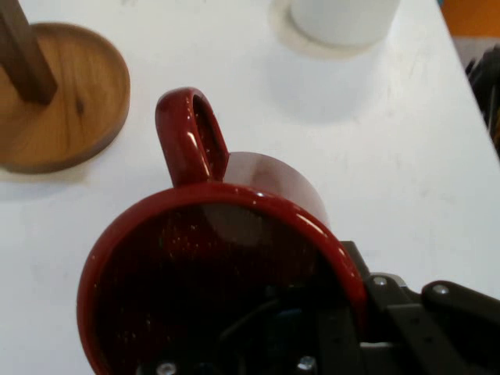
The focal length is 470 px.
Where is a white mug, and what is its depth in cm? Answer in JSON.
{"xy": [344, 19], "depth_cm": 40.9}
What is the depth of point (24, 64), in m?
0.33
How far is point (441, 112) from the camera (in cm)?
40.9
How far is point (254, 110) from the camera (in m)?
0.40
